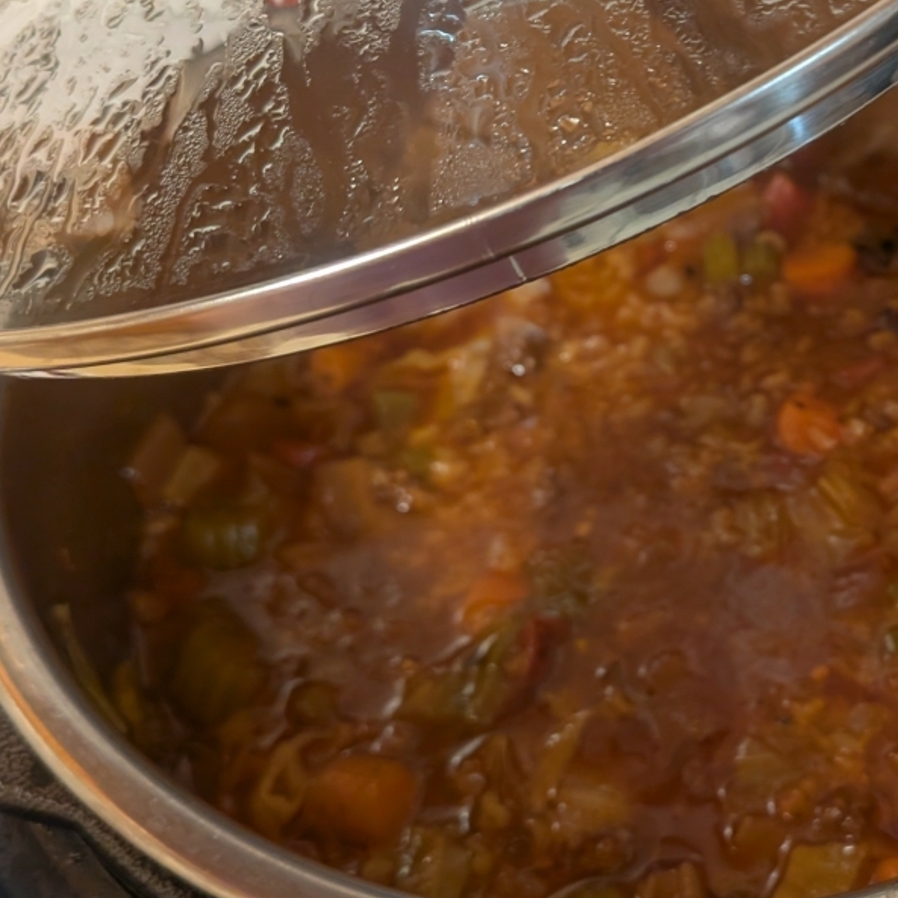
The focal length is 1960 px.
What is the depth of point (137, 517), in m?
0.396
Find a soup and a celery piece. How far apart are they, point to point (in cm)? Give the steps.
Soup: at (691, 565), depth ≈ 38.6 cm
Celery piece: at (215, 668), depth ≈ 37.2 cm
Gap in the image plane ≈ 9.2 cm
Depth gap = 38.6 − 37.2 = 1.4 cm
Distance = √(gap in the image plane² + depth gap²) = √(9.2² + 1.4²) = 9.3 cm
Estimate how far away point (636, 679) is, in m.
0.368
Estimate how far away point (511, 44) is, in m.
0.253
